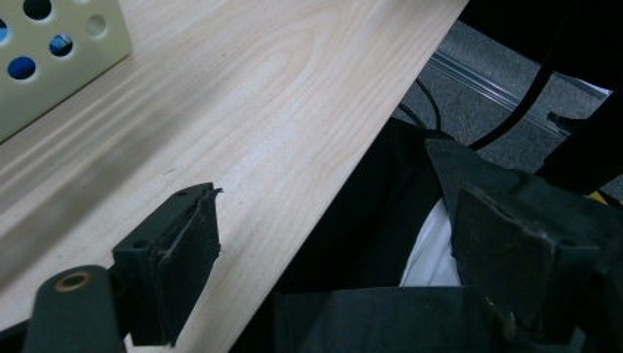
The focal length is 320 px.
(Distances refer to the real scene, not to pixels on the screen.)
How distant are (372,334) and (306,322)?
3.8 cm

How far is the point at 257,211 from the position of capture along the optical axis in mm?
123

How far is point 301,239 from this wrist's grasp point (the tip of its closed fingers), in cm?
2.3

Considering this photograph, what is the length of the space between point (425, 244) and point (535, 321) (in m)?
0.160

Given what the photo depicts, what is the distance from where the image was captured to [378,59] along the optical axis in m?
0.175

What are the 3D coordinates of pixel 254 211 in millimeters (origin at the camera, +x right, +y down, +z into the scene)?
(-22, 13, 123)

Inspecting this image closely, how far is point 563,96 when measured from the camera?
1.194 meters

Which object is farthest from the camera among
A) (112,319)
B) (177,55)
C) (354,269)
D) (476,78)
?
(476,78)

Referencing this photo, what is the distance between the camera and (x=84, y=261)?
0.104 metres

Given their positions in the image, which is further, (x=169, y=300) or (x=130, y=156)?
(x=130, y=156)

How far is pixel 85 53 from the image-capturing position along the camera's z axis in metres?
0.124

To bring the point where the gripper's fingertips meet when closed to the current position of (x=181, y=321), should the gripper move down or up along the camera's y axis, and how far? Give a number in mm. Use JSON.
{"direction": "down", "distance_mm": 24}

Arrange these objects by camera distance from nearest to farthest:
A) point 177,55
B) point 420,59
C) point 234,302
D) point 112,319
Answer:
point 112,319 → point 234,302 → point 177,55 → point 420,59

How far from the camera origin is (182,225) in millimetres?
71

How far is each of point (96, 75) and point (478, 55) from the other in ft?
4.530

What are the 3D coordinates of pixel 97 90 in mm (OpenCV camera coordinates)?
(-91, -37, 134)

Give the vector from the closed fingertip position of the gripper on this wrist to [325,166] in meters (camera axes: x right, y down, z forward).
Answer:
(-0.004, -0.012, 0.024)

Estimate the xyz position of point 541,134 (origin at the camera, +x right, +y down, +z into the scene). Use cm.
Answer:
(81.5, -15.0, 112.3)

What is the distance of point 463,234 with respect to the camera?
0.090m

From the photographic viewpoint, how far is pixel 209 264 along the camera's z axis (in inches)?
3.37

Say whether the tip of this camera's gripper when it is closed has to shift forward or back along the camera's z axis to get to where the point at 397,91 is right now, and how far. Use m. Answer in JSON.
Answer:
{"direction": "forward", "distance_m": 0.053}

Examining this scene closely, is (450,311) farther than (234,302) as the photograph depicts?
Yes

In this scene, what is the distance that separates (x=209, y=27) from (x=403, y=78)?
105 millimetres

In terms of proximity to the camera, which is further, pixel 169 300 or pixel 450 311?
pixel 450 311

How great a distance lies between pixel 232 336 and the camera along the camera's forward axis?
4.04 inches

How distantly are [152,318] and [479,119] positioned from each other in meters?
1.208

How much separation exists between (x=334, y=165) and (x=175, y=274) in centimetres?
8.6
